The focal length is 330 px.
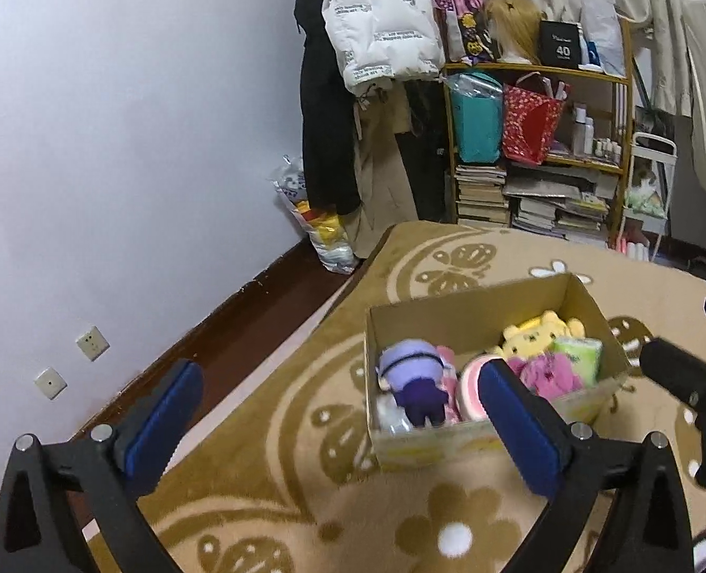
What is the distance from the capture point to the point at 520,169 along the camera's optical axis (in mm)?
1073

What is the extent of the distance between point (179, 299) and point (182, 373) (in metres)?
1.05

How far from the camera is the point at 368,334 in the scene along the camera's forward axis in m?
0.32

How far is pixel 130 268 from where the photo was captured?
818 mm

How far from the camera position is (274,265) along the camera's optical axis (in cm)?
131.0

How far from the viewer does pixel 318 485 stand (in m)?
0.30

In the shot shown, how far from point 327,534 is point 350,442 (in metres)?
0.11

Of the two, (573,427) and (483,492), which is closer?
(573,427)

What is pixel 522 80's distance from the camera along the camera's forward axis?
81.0 cm

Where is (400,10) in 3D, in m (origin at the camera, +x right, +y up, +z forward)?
(0.139, 0.751, 0.645)

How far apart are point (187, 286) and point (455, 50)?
1235mm

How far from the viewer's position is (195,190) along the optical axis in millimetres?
935

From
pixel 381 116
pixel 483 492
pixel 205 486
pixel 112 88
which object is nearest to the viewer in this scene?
pixel 483 492

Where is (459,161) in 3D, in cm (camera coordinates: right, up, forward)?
(39.8, 45.7, 109.3)

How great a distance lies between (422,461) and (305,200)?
1.03m

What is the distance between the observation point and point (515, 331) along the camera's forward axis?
13.89 inches

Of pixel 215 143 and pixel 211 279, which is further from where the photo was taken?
pixel 211 279

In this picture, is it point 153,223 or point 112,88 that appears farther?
point 153,223

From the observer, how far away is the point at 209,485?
0.30m

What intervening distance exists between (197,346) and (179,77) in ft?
3.05

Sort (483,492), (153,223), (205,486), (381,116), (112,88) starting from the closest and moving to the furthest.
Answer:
1. (483,492)
2. (205,486)
3. (112,88)
4. (153,223)
5. (381,116)

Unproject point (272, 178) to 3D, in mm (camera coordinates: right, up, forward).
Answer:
(-296, 395, 1129)

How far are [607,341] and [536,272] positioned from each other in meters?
0.26
